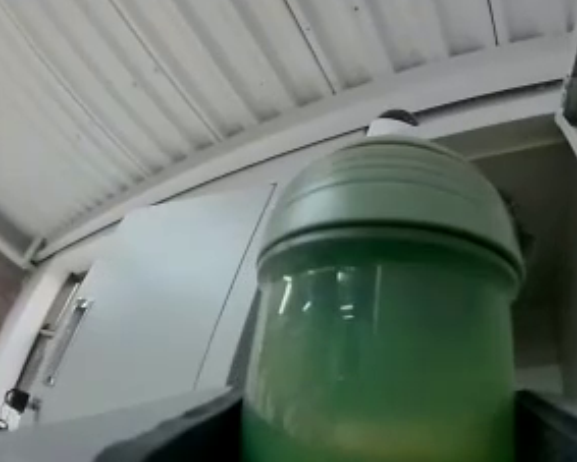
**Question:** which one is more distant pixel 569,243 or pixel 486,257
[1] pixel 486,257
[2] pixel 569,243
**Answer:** [2] pixel 569,243

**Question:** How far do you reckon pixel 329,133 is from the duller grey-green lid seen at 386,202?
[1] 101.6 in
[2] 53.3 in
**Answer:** [2] 53.3 in

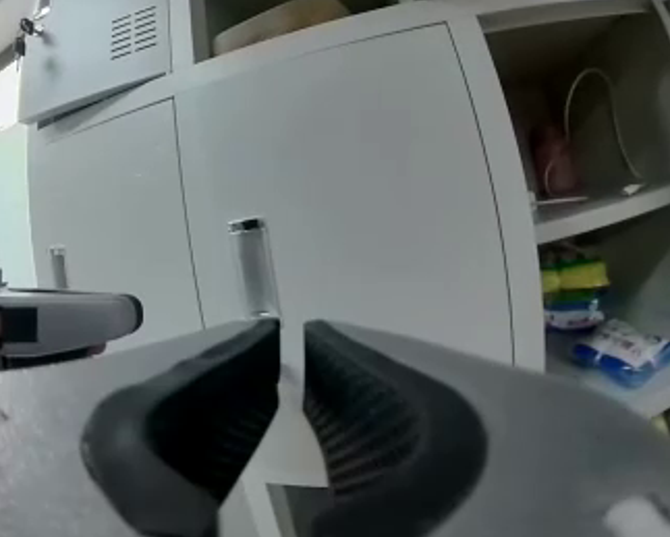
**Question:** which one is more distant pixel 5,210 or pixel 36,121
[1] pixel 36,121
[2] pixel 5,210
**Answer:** [2] pixel 5,210

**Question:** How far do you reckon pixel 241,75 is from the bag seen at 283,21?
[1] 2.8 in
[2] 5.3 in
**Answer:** [1] 2.8 in

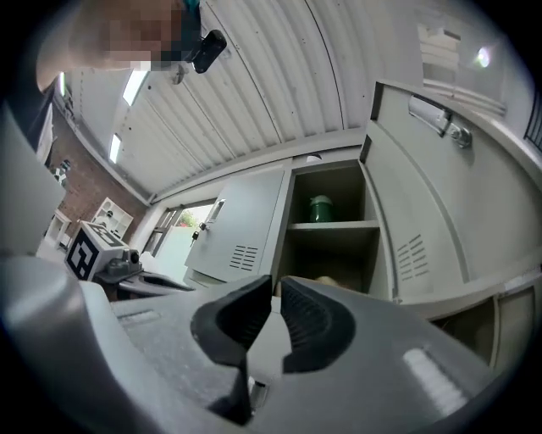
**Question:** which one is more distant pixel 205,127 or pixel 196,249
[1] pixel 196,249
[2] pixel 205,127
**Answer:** [2] pixel 205,127

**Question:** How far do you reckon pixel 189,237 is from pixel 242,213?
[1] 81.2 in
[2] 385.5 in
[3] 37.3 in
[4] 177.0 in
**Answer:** [1] 81.2 in

